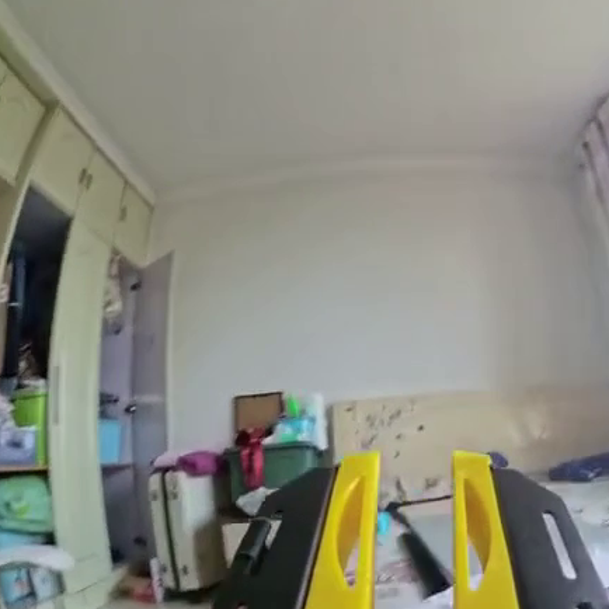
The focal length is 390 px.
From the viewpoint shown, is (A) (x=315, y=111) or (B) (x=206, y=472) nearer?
(B) (x=206, y=472)

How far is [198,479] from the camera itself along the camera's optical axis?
2906 millimetres

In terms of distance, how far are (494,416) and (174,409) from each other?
3.012 metres

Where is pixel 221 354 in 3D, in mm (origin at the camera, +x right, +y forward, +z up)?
(-805, 3833, -441)

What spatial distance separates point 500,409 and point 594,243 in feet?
6.852

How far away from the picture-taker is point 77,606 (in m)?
2.278

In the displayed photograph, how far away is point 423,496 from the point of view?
2433 millimetres

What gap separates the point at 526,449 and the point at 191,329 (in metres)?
3.388

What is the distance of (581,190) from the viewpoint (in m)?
3.702

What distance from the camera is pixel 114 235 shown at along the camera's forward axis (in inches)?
148.64

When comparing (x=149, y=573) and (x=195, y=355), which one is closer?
(x=149, y=573)

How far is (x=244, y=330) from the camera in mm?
3880

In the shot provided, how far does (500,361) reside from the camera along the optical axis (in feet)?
10.973

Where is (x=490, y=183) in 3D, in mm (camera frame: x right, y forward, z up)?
(1909, 4056, 1449)

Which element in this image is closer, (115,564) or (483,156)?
(115,564)

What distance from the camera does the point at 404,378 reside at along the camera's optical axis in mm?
3455

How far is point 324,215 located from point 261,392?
189.4 centimetres

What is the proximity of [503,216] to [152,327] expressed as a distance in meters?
3.720

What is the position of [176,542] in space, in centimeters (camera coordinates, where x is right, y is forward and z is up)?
(-111.5, 268.2, -172.6)

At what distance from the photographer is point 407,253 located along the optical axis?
389.1cm

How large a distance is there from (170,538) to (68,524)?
2.764 feet
